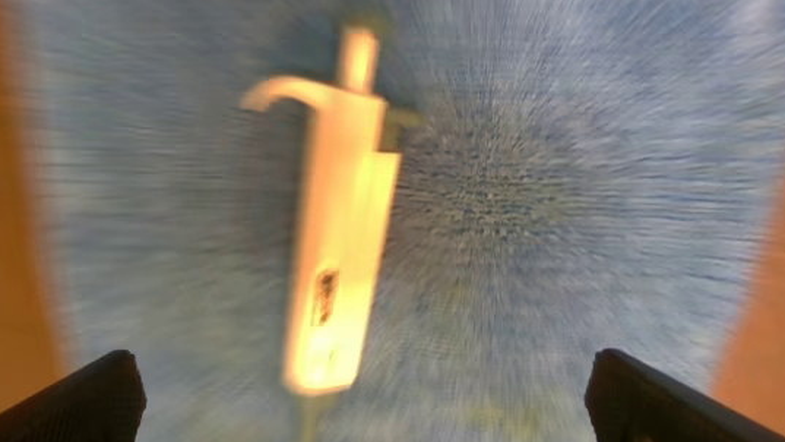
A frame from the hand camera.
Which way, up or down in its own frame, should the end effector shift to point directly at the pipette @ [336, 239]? down
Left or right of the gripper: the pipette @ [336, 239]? left
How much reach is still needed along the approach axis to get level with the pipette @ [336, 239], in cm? approx. 9.0 cm
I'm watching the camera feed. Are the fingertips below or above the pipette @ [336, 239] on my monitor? below
